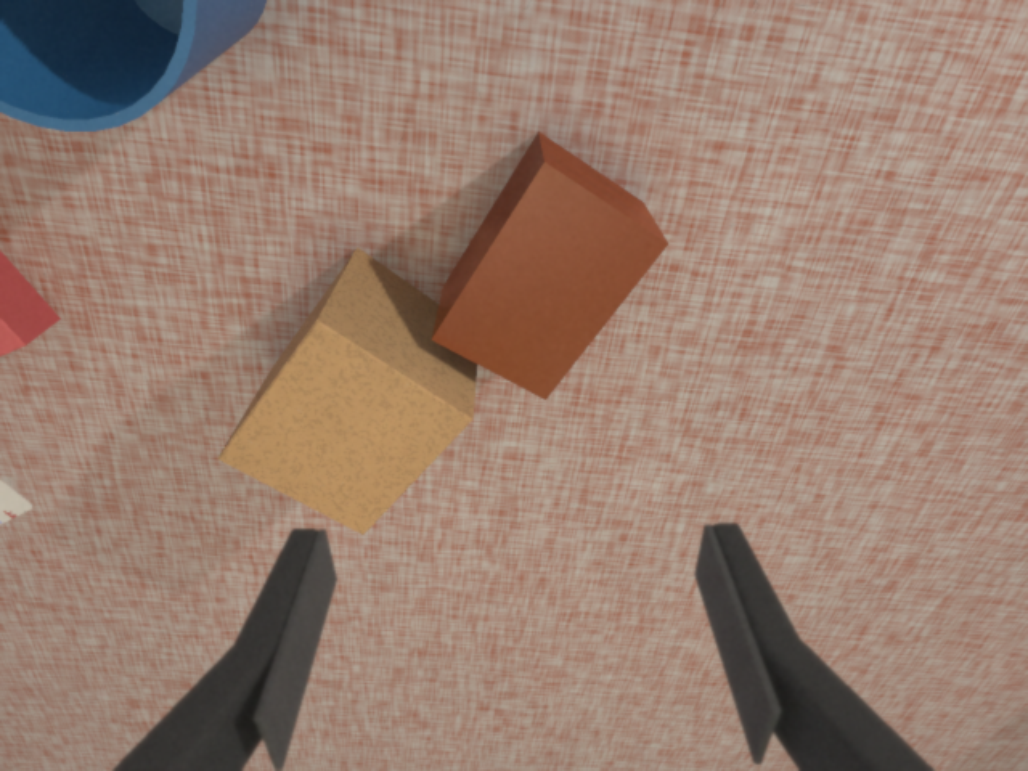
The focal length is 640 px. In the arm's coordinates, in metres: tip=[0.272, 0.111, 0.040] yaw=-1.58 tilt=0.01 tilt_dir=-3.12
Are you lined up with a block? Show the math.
Block: pixel (546, 269)
Going straight down, the gripper lands at: (511, 260)
Gap right in the image ≈ 0.012 m
Gap up in the image ≈ -0.004 m
Image right, in the arm's axes = (cos(yaw), sin(yaw)) = (cos(-1.58), sin(-1.58)) = (-0.009, -1.000)
Image up, in the arm's axes = (-sin(yaw), cos(yaw)) = (1.000, -0.009)
Move = gap right × image right + gap up × image up = 0.012 × (-0.009, -1.000) + (-0.004) × (1.000, -0.009) = (-0.004, -0.012) m
New position = tip + move = (0.272, 0.111) + (-0.004, -0.012) = (0.268, 0.099) m
Distance to move = √((-0.004)² + (-0.012)²) = 0.013 m
Lined up (within 0.02 m)? 0.013 < 0.02, so yes
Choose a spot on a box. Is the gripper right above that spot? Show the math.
Box: pixel (357, 400)
Going straight down, the gripper lands at: (511, 260)
Gap right in the image ≈ -0.059 m
Gap up in the image ≈ -0.046 m
Image right, in the arm's axes = (cos(yaw), sin(yaw)) = (cos(-1.58), sin(-1.58)) = (-0.009, -1.000)
Image up, in the arm's axes = (-sin(yaw), cos(yaw)) = (1.000, -0.009)
Move = gap right × image right + gap up × image up = -0.059 × (-0.009, -1.000) + (-0.046) × (1.000, -0.009) = (-0.045, 0.059) m
New position = tip + move = (0.272, 0.111) + (-0.045, 0.059) = (0.227, 0.170) m
Distance to move = √((-0.045)² + 0.059²) = 0.074 m
Lined up (within 0.02 m)? 0.074 ≥ 0.02, so no
